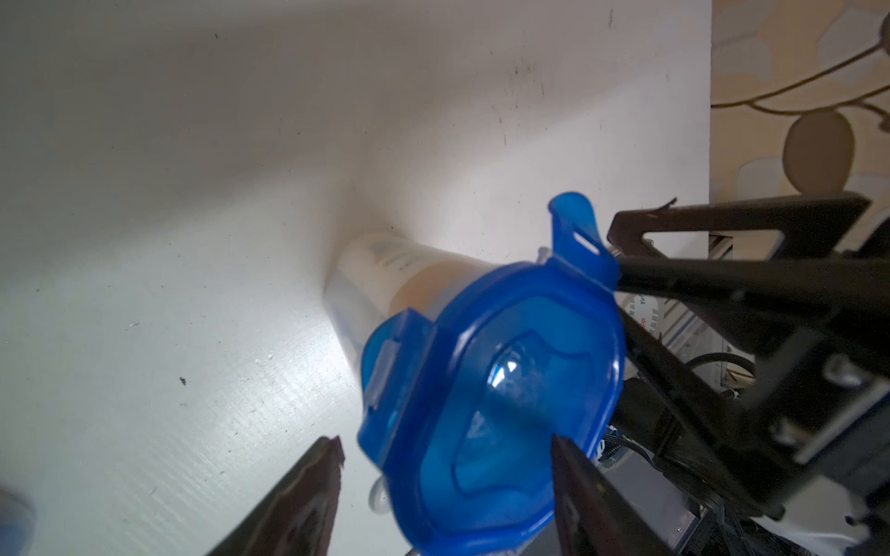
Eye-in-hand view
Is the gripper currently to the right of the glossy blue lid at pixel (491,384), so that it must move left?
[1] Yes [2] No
[2] No

